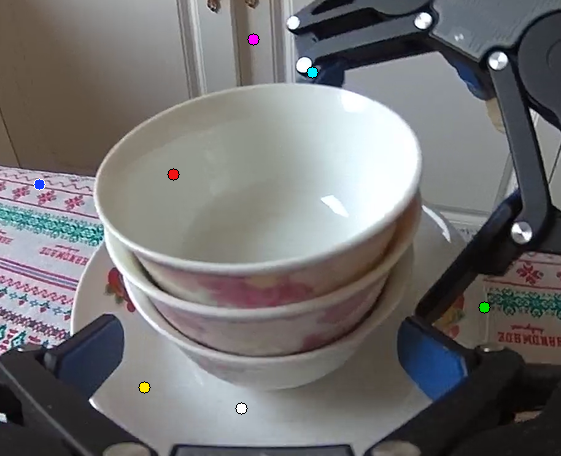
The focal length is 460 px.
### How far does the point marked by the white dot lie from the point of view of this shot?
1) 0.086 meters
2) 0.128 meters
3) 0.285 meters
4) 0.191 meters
4

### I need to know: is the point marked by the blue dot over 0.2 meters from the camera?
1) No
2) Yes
2

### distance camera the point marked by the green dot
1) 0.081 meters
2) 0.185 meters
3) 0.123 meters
2

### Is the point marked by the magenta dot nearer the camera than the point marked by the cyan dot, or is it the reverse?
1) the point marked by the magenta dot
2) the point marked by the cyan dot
2

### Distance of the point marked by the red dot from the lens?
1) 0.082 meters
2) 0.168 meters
2

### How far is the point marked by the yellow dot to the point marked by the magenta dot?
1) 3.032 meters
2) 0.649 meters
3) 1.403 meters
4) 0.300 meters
2

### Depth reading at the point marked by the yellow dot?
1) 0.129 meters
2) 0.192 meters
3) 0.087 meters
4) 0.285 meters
2

